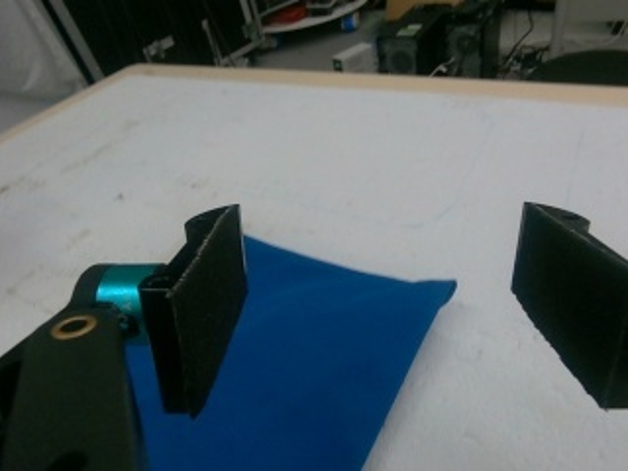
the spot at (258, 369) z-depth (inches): 9.1
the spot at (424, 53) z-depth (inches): 61.6
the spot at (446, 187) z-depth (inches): 12.5
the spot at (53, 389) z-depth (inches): 2.2
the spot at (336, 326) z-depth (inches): 9.3
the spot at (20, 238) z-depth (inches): 15.6
